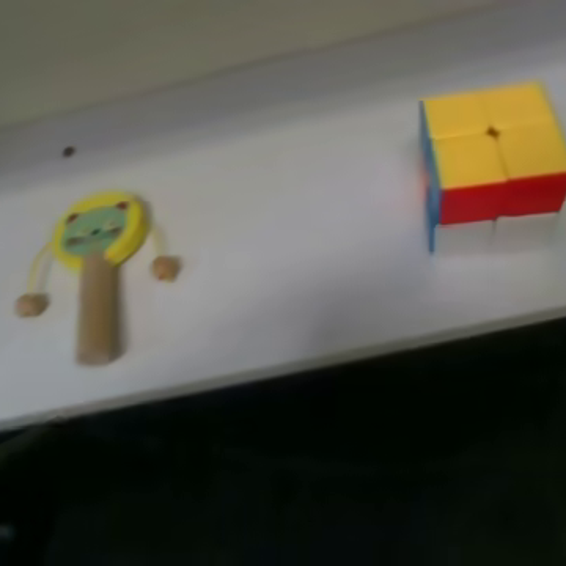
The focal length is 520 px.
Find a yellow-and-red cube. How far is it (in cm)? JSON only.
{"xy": [500, 164], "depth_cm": 20.4}
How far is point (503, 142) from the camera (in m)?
0.209
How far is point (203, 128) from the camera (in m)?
0.317
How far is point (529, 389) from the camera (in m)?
0.292
